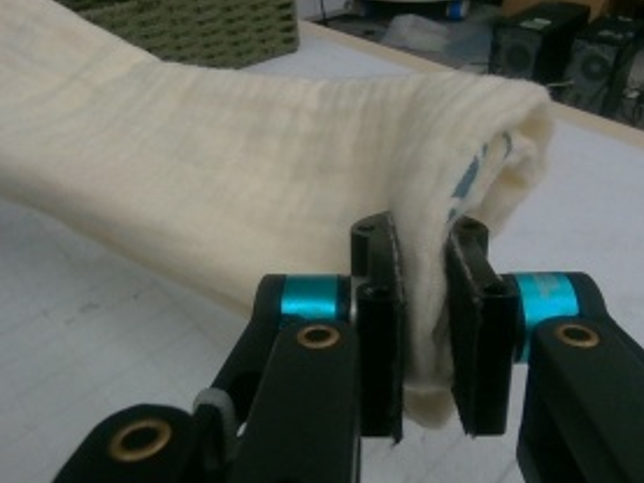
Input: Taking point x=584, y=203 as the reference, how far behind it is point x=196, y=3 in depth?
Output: 0.132 m
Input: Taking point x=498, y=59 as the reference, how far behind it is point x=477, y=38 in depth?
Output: 0.952 m
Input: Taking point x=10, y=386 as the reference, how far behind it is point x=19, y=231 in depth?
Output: 0.082 m
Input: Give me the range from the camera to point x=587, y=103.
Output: 1.538 m
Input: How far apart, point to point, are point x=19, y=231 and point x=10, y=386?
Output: 0.114 m
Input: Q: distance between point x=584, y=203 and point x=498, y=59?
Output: 1.451 m
